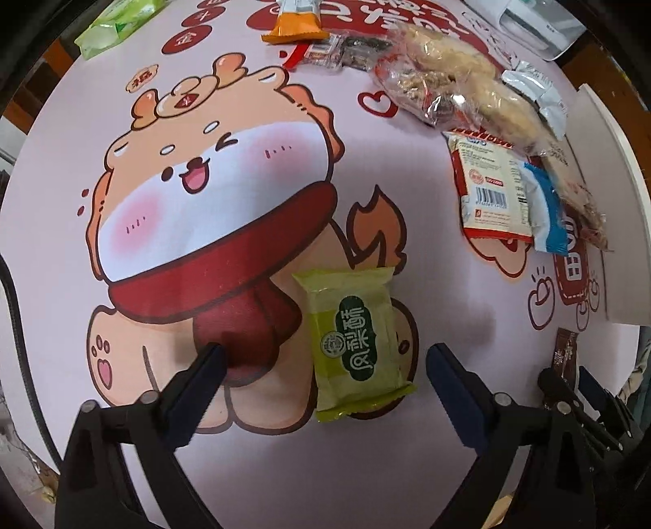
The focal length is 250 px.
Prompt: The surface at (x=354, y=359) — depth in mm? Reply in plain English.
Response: The surface at (x=354, y=359) sits about 106 mm away.

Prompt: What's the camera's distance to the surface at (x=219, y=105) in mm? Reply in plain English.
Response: The surface at (x=219, y=105) sits about 130 mm away.

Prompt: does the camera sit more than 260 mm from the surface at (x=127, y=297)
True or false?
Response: false

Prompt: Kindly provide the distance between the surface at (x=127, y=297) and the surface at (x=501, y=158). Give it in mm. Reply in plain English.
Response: That's roughly 260 mm.

